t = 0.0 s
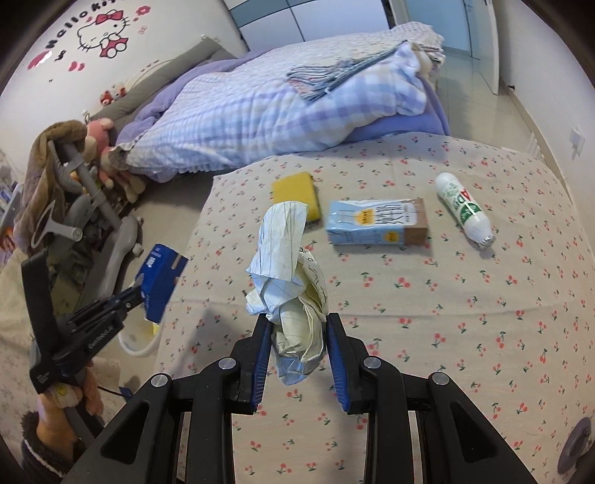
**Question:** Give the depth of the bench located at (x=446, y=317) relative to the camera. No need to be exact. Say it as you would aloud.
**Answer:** Twenty centimetres

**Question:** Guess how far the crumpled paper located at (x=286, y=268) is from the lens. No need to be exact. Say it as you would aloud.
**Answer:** Ten centimetres

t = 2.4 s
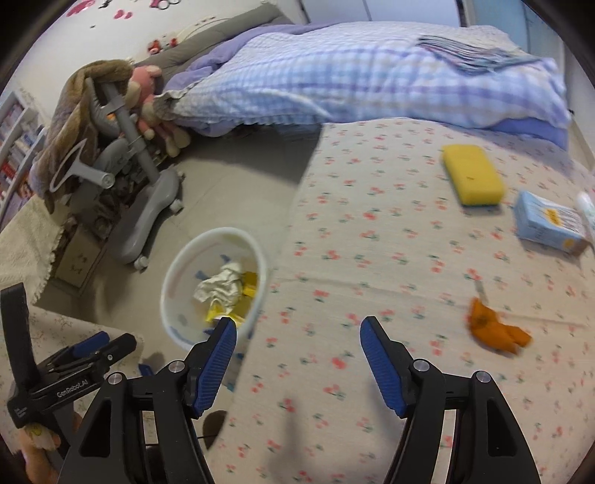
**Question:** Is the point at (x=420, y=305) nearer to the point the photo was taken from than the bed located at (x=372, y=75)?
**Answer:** Yes

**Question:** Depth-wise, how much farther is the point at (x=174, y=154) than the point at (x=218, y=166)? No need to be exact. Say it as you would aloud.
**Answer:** Twenty centimetres

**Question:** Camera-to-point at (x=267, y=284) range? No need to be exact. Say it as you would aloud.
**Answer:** Twenty-six centimetres

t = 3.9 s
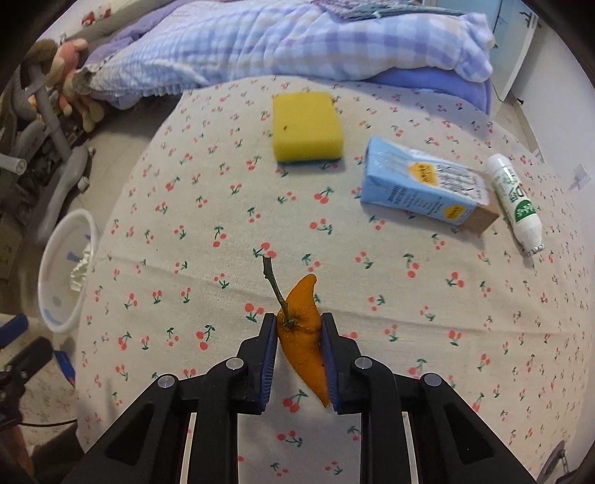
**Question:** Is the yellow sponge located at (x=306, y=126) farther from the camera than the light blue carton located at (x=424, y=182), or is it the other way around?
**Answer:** The yellow sponge

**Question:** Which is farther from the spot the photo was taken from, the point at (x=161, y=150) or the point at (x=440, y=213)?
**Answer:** The point at (x=161, y=150)

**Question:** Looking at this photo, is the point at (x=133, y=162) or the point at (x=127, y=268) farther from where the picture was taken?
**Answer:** The point at (x=133, y=162)

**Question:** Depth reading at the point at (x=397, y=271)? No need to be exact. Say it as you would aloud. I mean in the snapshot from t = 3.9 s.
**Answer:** Sixteen centimetres

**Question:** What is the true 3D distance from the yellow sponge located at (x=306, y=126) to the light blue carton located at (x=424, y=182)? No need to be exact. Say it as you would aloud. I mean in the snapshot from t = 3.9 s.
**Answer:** Eleven centimetres

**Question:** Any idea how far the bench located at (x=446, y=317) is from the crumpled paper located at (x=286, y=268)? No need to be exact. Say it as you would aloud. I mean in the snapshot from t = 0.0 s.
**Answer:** Twenty centimetres

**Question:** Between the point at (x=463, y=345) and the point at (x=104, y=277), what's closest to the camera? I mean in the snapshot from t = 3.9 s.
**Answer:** The point at (x=463, y=345)

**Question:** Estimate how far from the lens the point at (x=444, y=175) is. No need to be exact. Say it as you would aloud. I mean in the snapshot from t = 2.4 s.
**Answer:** Twenty-three centimetres

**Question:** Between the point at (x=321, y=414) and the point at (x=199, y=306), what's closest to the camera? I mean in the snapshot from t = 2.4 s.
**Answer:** The point at (x=321, y=414)

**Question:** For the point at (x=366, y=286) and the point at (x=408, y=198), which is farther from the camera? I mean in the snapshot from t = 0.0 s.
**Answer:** The point at (x=408, y=198)

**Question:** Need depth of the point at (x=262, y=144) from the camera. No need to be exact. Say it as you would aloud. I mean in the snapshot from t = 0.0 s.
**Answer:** Forty-six centimetres

